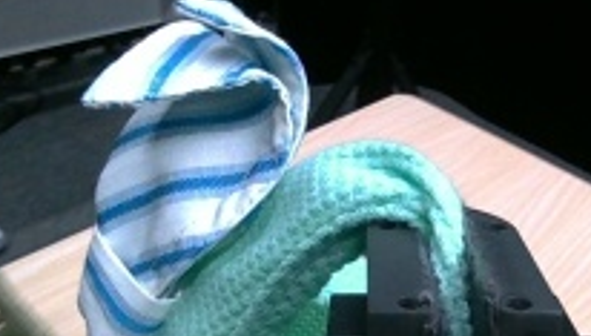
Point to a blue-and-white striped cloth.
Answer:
[182,179]

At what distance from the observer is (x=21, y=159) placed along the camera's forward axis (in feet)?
5.74

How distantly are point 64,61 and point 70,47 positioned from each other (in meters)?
0.05

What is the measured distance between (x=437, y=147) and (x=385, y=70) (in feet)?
3.47

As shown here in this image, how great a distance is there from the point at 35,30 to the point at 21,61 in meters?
0.35

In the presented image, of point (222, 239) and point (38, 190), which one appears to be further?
point (38, 190)

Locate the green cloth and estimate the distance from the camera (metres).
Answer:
[262, 294], 0.105 metres

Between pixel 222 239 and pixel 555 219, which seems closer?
pixel 222 239

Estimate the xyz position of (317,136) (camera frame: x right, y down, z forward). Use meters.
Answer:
(0.026, -0.033, 0.686)

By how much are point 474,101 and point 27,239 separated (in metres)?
1.11

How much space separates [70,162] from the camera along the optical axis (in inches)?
69.12

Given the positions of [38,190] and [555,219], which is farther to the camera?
[38,190]

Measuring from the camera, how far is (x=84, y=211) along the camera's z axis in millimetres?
1587

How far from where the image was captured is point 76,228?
1.53 meters

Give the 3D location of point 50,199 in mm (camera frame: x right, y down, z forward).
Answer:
(-593, 82, 1621)

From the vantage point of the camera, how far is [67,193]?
163.9 cm

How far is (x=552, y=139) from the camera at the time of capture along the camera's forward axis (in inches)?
54.73

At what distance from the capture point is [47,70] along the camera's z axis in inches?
83.42

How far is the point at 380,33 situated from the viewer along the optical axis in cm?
166.2
